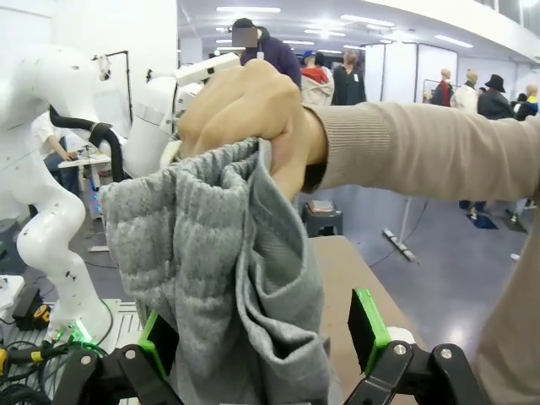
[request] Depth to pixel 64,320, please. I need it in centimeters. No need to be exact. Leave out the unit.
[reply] 67
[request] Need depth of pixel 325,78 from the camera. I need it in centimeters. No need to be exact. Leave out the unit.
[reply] 380
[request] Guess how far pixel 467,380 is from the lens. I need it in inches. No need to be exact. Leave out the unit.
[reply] 3
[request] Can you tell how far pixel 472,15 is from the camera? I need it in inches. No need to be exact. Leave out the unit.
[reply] 126
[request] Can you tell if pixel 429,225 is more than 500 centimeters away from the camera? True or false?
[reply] false
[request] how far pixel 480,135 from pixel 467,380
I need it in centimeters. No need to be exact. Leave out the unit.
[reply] 32
